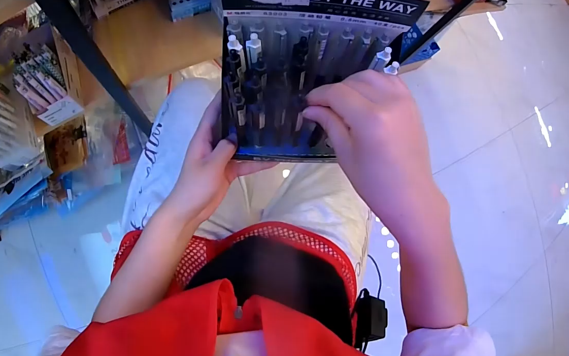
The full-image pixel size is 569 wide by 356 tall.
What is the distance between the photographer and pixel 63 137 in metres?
0.855

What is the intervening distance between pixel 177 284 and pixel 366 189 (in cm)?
30.0

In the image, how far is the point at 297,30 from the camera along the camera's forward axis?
0.819ft

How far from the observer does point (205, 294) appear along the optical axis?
0.867 feet

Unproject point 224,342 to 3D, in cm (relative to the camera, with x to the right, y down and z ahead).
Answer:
(-5.2, 14.6, 25.1)

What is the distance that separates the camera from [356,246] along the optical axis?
0.498 metres

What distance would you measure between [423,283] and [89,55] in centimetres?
49.0

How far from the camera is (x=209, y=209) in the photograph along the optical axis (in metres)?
0.335

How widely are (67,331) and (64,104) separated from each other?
0.378 meters

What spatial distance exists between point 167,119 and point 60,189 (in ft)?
2.144

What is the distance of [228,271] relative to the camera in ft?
1.276

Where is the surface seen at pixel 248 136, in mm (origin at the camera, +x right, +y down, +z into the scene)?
(-38, -43, 331)

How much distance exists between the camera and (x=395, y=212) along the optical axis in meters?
0.208

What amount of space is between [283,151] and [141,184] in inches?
11.19

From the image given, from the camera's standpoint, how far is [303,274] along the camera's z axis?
0.417 metres

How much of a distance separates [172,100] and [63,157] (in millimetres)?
635

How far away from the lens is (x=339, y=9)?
22.2 cm

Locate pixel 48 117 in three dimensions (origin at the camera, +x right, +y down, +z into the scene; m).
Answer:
(-0.420, -0.108, 0.446)
